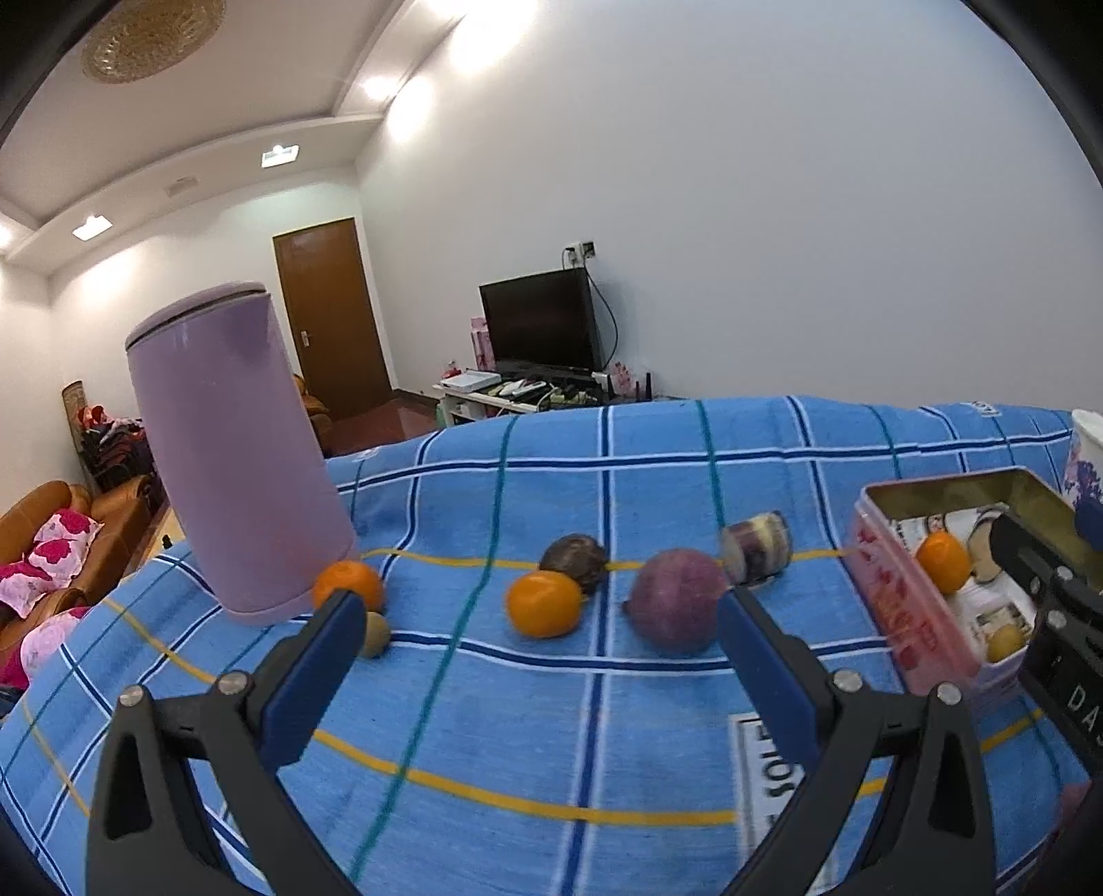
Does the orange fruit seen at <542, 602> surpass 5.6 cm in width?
Nope
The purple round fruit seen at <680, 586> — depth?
17.6 cm
